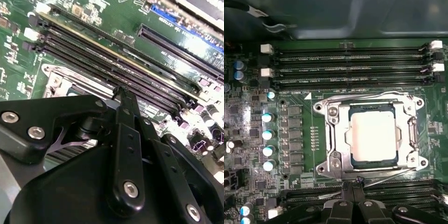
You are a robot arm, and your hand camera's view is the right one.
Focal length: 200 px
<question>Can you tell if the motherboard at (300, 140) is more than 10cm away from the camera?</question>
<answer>Yes.</answer>
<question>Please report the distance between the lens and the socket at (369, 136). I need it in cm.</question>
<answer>17.7</answer>
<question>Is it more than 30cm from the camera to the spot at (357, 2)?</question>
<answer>No.</answer>
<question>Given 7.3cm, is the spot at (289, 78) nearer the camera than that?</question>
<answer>No.</answer>
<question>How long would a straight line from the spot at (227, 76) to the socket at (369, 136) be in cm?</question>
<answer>13.9</answer>
